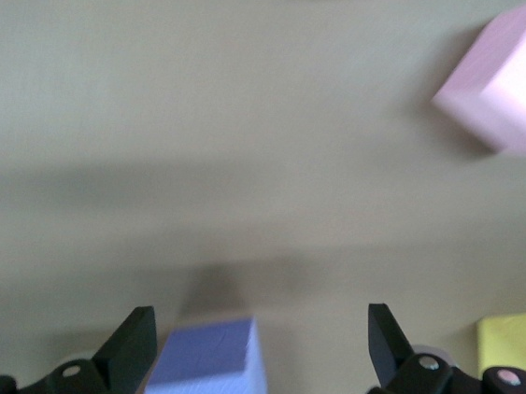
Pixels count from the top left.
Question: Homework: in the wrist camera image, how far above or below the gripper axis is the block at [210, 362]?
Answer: That's 51 millimetres down, gripper frame.

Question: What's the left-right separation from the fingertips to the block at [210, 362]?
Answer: Should be 33 millimetres to the left.

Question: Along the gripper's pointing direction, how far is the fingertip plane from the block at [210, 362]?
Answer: 39 millimetres in the pointing direction.

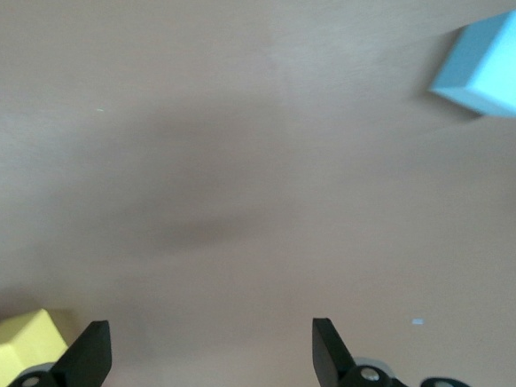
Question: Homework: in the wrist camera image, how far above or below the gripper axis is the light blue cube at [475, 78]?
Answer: That's 140 millimetres up, gripper frame.

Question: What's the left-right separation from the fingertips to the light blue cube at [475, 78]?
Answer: Should be 194 millimetres to the right.

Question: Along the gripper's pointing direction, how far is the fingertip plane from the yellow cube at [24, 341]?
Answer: 196 millimetres in the pointing direction.

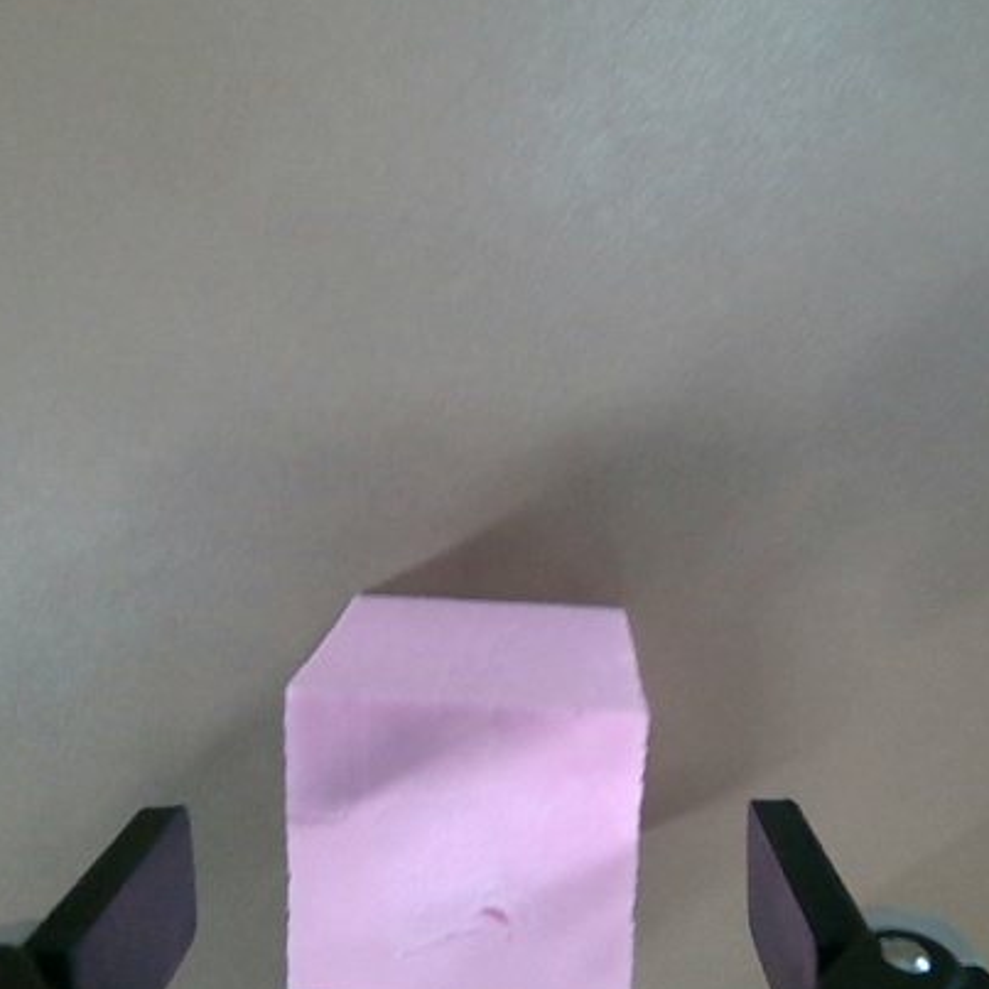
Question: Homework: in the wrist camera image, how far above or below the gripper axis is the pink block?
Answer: That's 15 millimetres up, gripper frame.

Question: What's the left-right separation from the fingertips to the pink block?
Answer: Should be 1 millimetre to the left.

